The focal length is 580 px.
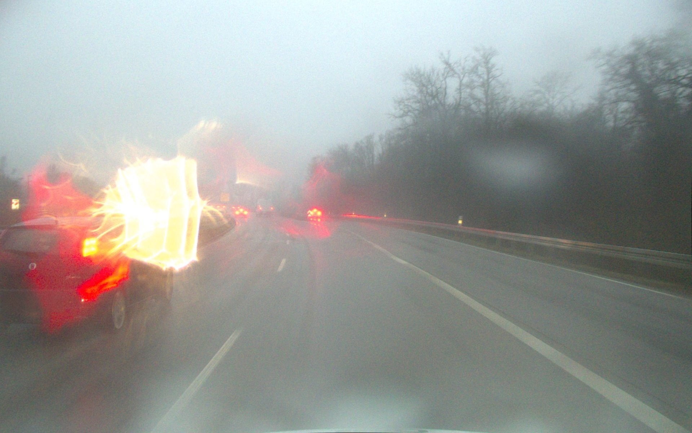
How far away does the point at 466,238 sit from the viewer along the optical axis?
3357cm

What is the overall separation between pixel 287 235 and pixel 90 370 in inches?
2682

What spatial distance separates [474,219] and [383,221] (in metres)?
28.2

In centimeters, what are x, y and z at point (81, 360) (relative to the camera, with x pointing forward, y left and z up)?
(608, 282, -147)

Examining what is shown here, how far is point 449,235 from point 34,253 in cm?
2960

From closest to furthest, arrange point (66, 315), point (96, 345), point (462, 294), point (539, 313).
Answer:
point (66, 315)
point (96, 345)
point (539, 313)
point (462, 294)

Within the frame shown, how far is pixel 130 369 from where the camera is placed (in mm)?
5950

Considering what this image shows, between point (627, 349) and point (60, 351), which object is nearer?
point (60, 351)

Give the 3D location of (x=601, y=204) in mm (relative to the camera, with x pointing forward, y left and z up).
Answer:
(25832, -11087, 357)

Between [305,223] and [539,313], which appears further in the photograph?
[305,223]

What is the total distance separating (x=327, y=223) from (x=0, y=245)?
224 ft

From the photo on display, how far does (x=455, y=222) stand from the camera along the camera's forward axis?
33842 millimetres

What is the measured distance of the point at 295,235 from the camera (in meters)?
73.7

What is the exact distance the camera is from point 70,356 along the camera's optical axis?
5962 mm

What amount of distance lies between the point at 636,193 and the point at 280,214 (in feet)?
171

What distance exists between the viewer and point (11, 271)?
5571mm

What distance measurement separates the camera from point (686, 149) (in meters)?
19.6

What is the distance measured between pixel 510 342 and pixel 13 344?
5401 millimetres

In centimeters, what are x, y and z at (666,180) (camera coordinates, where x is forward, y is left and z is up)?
(2016, -1090, 108)

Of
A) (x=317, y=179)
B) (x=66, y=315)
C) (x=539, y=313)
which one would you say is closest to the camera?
(x=66, y=315)

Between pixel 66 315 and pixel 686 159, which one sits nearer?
pixel 66 315

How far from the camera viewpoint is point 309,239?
242ft

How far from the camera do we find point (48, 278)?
223 inches
